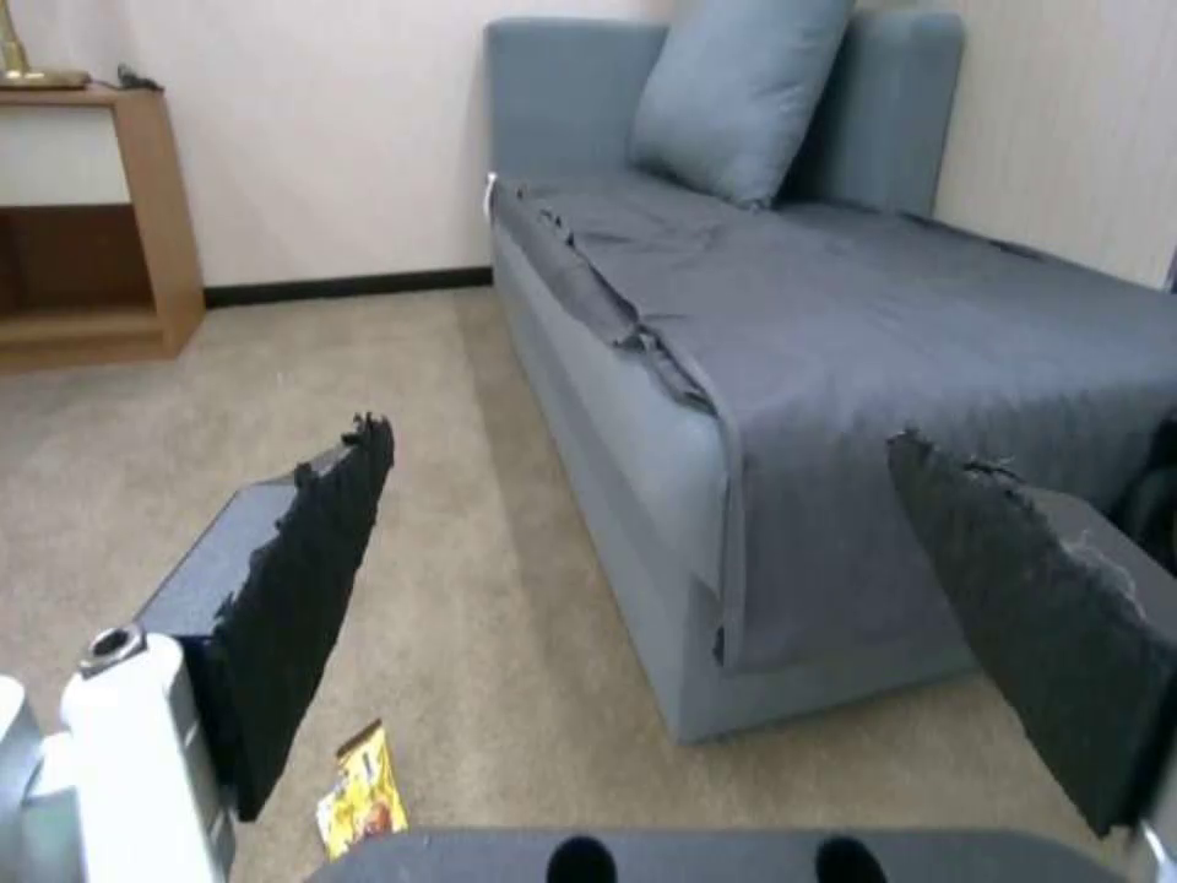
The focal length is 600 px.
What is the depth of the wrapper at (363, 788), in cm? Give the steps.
Actual span ≈ 7.6 cm
Edge pixels: (320, 799), (395, 780)
Span in pixels = √((395 - 320)² + (799 - 780)²) = 77 px
Distance from the camera = focal length · actual span / span in pixels = 600 · 7.6 / 77 = 59.2 cm
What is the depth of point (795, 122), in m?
1.167
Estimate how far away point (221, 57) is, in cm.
154.9
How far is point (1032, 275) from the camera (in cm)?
86.7
